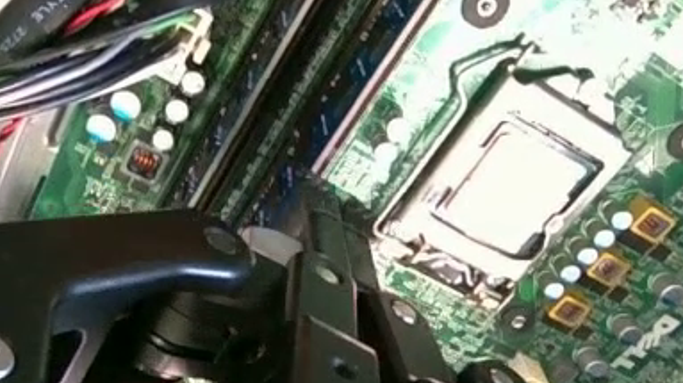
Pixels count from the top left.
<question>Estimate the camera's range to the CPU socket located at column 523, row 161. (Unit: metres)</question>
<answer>I'd estimate 0.197 metres.</answer>
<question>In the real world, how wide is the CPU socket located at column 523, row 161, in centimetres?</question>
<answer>About 6.3 centimetres, judging by the image.</answer>
